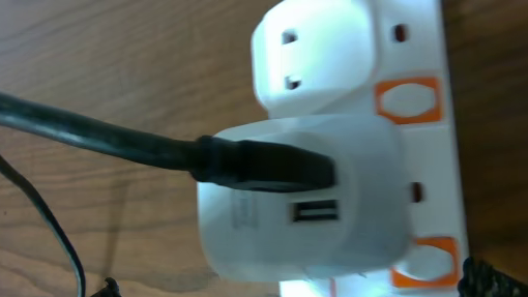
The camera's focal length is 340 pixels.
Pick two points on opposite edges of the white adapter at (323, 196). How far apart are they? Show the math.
True size ≈ 6.3 cm
Edges: (199, 204), (407, 191)
Apparent size = √((407 − 199)² + (204 − 191)²) = 208 px
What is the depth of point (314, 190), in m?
0.090
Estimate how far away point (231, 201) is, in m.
0.102
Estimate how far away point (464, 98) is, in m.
0.127
